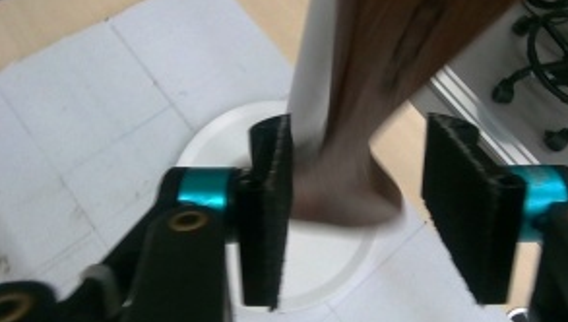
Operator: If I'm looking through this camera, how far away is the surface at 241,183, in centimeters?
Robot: It's roughly 8 centimeters from the lens.
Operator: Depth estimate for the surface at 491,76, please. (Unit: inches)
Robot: The surface at 491,76 sits about 48 inches away.
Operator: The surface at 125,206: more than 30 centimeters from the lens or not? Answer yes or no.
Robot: Yes.
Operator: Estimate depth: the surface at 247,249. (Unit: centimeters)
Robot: Close to 8 centimeters.
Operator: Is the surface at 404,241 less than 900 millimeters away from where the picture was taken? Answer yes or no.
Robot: Yes.
